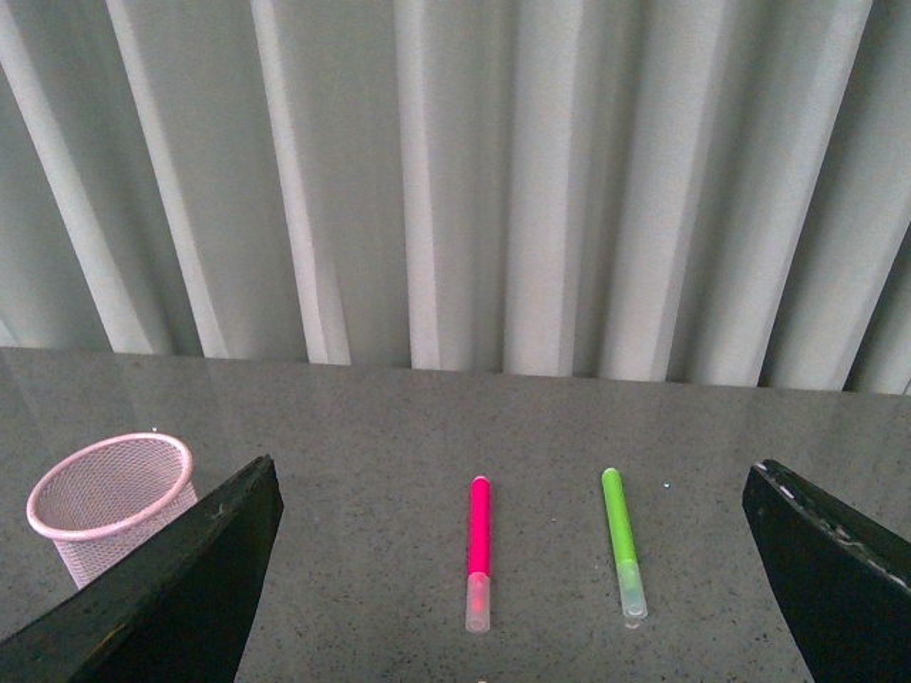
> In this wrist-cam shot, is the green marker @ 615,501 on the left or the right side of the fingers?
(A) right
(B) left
A
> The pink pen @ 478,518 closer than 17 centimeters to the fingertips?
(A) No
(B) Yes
A
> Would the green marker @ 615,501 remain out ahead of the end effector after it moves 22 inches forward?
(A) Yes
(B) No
B
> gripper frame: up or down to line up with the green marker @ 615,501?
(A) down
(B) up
A
